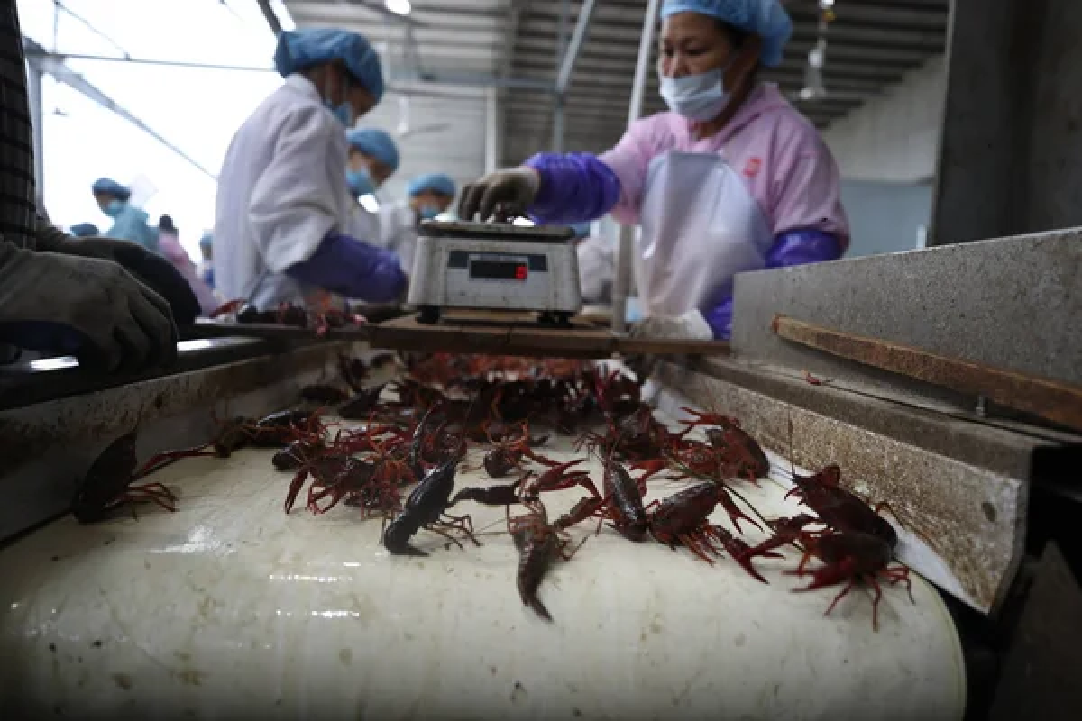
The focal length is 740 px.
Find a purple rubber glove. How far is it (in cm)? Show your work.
Location: (774, 260)
Edges: (707, 321), (828, 233)
Size in the image = √((828 - 707)² + (321 - 233)²) = 150 px
Physical size ≈ 24.2 cm
Distance from the camera = focal length · physical size / size in the image = 740 · 24.2 / 150 = 119.4 cm
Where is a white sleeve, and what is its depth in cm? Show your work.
Location: (294, 191)
Edges: (280, 271), (311, 107)
Size in the image = √((311 - 280)² + (271 - 107)²) = 167 px
Physical size ≈ 30.8 cm
Distance from the camera = focal length · physical size / size in the image = 740 · 30.8 / 167 = 136.5 cm
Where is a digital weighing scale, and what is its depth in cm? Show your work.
Location: (495, 269)
Edges: (413, 265), (577, 274)
Size in the image = √((577 - 413)² + (274 - 265)²) = 164 px
Physical size ≈ 21.5 cm
Distance from the camera = focal length · physical size / size in the image = 740 · 21.5 / 164 = 97.0 cm
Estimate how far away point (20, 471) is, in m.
0.55
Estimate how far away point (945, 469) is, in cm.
52.3
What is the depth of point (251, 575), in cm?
50.2
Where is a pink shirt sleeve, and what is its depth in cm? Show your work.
Location: (805, 184)
Edges: (790, 123), (843, 247)
Size in the image = √((843 - 790)² + (247 - 123)²) = 135 px
Physical size ≈ 21.9 cm
Distance from the camera = focal length · physical size / size in the image = 740 · 21.9 / 135 = 120.0 cm
